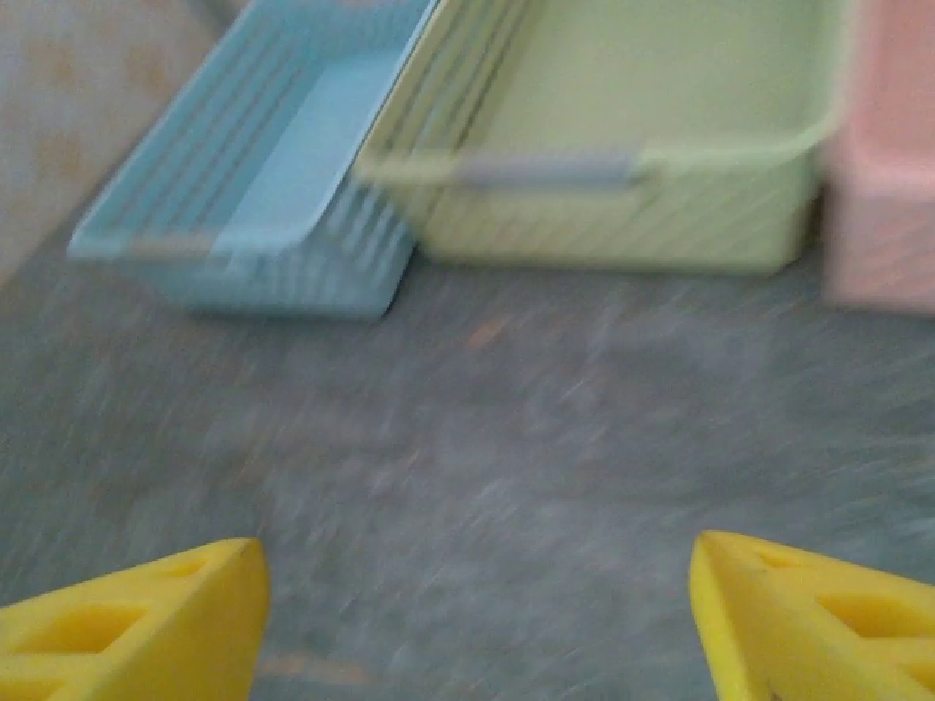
In the pointing direction, the distance still to close between the jaws and the yellow basket at (552, 132) is 317 millimetres.
The side offset from the fingertips to the blue basket at (235, 211) works out to 193 millimetres to the left.
Measured at the fingertips, my distance to the pink basket at (881, 219) is 186 millimetres.
The lateral move that lines the hand up with the yellow basket at (552, 132) is 50 millimetres to the right.
To point right at the yellow basket at (552, 132), the image-frame shift for the gripper is up.
